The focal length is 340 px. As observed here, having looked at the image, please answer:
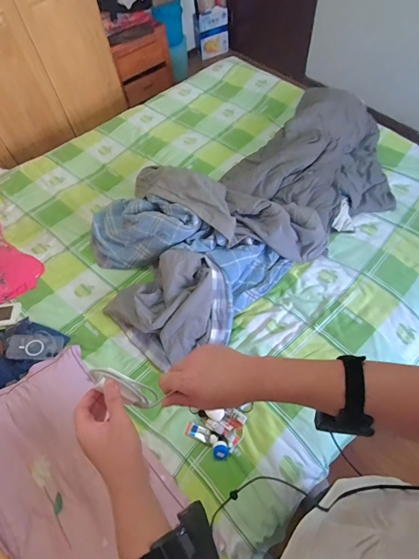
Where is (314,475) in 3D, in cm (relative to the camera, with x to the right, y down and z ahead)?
(29.6, 55.3, 94.7)

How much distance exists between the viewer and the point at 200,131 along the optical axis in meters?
1.789

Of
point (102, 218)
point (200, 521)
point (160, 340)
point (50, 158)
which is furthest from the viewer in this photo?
point (50, 158)

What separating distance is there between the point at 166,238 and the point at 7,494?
86.4 centimetres

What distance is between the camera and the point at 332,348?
3.541 ft

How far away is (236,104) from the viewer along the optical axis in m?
1.811

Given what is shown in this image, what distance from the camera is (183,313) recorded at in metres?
1.103

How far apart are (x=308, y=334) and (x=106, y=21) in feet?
7.160

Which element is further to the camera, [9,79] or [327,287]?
[9,79]

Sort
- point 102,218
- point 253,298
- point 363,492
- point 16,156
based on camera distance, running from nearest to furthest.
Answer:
point 363,492 → point 253,298 → point 102,218 → point 16,156

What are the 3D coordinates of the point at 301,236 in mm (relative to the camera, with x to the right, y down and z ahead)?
(342, -158, 1242)

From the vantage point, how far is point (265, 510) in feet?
2.927

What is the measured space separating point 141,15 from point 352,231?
1.879 meters

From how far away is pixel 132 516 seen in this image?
0.363 m

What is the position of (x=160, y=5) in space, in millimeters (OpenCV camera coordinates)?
(-334, -1854, 2275)

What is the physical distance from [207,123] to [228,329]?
4.021 feet

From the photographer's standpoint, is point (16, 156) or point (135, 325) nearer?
point (135, 325)

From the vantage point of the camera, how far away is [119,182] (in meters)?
1.563

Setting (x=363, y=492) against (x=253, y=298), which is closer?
(x=363, y=492)

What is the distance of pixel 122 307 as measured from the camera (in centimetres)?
113.3

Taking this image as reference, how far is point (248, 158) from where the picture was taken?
1.561 m

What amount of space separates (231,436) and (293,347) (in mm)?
351

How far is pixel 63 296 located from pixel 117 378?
0.938m
